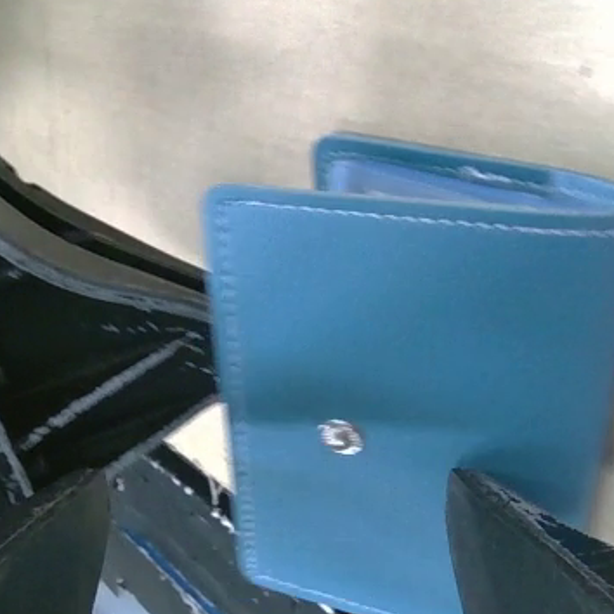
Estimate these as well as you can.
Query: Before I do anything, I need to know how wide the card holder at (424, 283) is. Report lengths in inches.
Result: 3.0 in or so.
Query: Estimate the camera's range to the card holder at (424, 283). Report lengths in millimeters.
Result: Roughly 130 mm.
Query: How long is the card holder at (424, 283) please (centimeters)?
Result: I make the card holder at (424, 283) about 10.6 cm.
